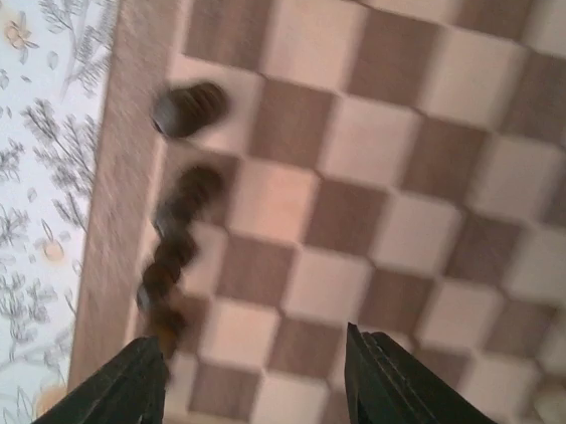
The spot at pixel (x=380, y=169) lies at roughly 16.7 centimeters from the camera.
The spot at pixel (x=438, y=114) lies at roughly 16.2 centimeters from the camera.
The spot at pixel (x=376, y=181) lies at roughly 16.9 centimeters from the camera.
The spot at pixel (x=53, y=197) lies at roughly 19.0 centimeters from the camera.
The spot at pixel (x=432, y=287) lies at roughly 18.4 centimeters from the camera.
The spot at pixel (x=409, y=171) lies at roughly 16.8 centimeters from the camera.
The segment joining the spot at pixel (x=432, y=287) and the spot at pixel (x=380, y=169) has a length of 5.6 centimeters.
